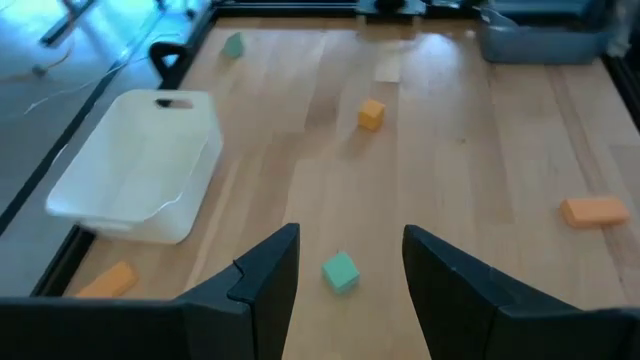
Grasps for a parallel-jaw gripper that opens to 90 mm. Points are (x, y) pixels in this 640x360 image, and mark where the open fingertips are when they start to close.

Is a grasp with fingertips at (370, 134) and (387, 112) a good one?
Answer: Yes

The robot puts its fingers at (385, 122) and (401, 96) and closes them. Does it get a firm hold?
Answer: No

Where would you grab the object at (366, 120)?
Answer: [[350, 118], [391, 124]]

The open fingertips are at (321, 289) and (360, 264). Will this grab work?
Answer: Yes

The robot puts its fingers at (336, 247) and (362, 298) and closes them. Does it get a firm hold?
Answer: Yes

